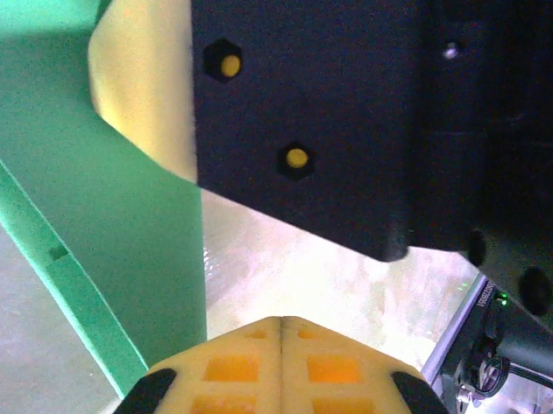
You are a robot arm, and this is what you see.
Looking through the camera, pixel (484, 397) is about 29 centimeters away.
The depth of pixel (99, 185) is 7 centimeters.
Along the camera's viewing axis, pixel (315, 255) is 14 centimeters out.
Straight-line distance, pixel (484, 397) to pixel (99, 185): 34 centimeters.
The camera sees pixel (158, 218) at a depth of 8 centimeters.
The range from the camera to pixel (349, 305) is 16 centimeters.
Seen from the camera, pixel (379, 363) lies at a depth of 7 centimeters.
